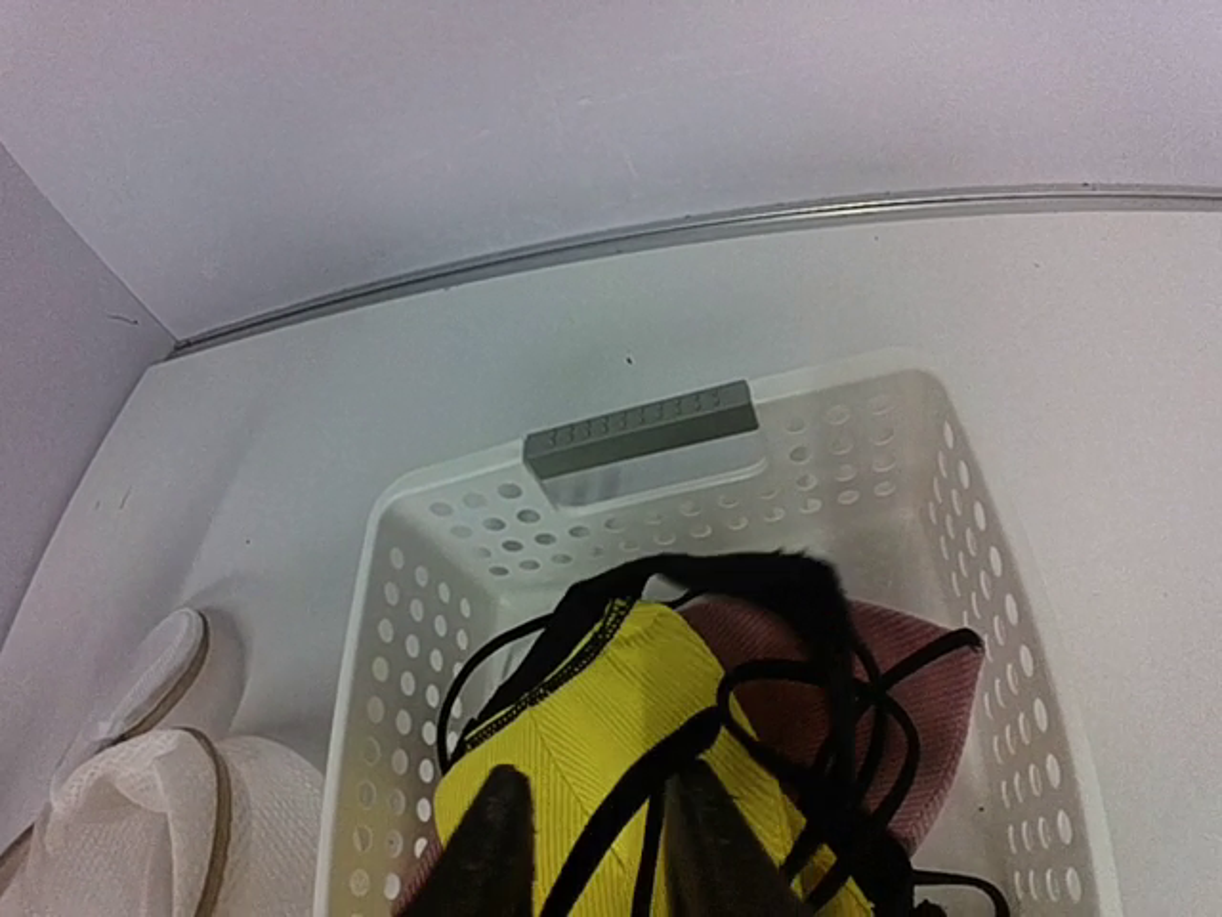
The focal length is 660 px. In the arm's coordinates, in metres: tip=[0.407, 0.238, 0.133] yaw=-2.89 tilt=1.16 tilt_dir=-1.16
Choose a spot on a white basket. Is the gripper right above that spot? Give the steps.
White basket: at (867, 478)
Where the gripper would land: (742, 846)
Gap right in the image ~ 0.066 m
Gap up in the image ~ 0.117 m
Image right, in the arm's axes = (cos(yaw), sin(yaw)) = (cos(-2.89), sin(-2.89)) = (-0.969, -0.249)
Image up, in the arm's axes = (-sin(yaw), cos(yaw)) = (0.249, -0.969)
Move = gap right * image right + gap up * image up = 0.066 * (-0.969, -0.249) + 0.117 * (0.249, -0.969) = (-0.035, -0.130) m
Target = tip + move = (0.407, 0.238) + (-0.035, -0.130) = (0.372, 0.108) m
Length of the move = sqrt((-0.035)**2 + (-0.130)**2) = 0.135 m
Lined up (within 0.02 m)? 0.135 >= 0.02, so no
